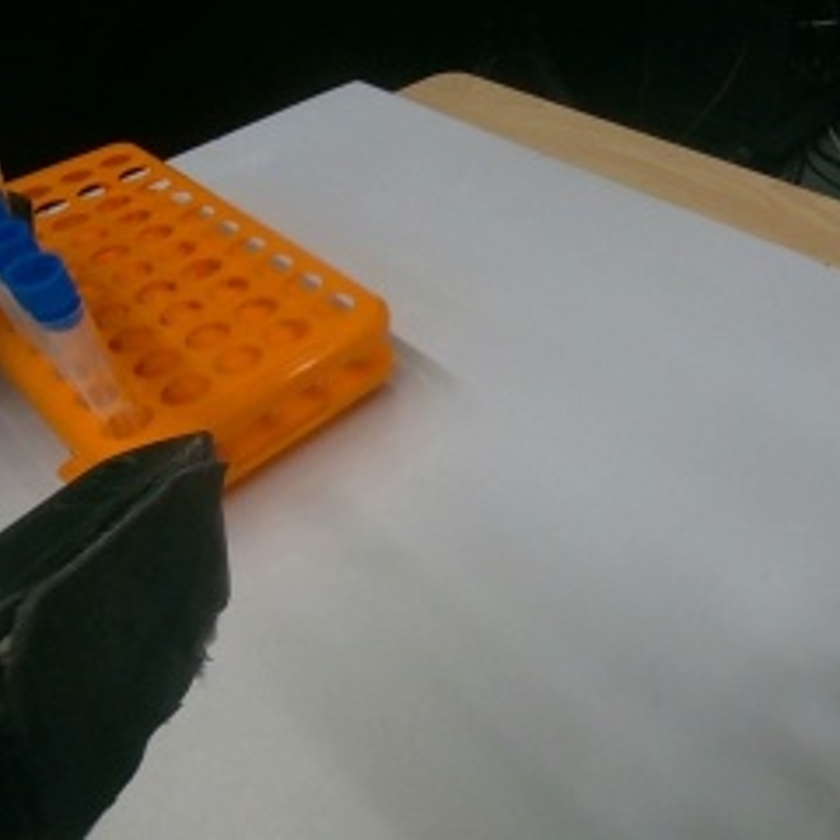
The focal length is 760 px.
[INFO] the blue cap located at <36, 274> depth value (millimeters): 219
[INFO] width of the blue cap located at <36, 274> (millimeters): 15
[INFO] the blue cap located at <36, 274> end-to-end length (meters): 0.02
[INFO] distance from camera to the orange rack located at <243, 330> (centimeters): 30
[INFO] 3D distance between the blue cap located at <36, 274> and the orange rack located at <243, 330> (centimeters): 9
